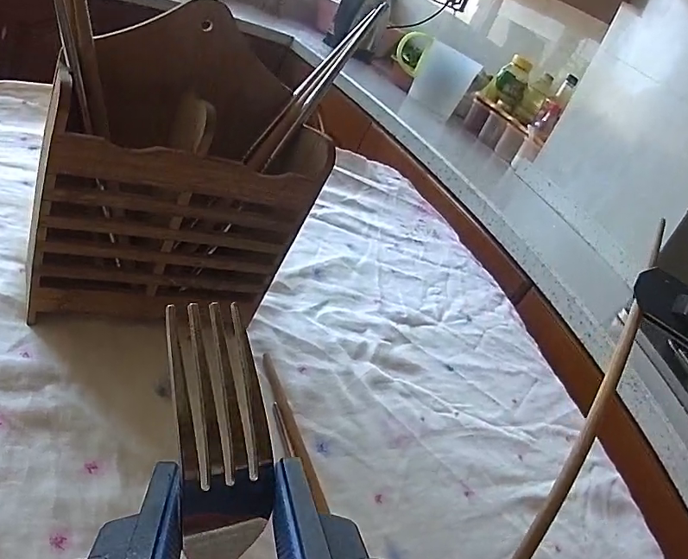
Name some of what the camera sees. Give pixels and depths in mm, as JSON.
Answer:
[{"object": "fork", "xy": [217, 430], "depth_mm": 110}, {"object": "wooden holder", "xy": [163, 206], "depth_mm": 254}]

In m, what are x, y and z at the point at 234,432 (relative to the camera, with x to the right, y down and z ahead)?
(-0.024, 0.033, 0.112)

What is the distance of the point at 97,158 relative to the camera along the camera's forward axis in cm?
22.1

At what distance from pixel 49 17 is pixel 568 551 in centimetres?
129.9

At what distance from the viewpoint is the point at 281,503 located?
0.096 meters

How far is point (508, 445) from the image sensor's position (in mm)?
391

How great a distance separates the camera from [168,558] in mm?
78

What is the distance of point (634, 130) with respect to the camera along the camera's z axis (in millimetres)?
857

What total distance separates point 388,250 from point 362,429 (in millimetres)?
262

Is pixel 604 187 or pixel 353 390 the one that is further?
pixel 604 187

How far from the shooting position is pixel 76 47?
230mm

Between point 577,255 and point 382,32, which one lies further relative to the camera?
point 382,32

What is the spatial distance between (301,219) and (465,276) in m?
0.341

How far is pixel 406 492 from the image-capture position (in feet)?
0.993

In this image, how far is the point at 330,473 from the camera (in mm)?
285

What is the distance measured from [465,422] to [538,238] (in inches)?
16.51

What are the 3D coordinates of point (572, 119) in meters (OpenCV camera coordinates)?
(0.473, -0.324, 0.976)

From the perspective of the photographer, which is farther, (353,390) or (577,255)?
(577,255)
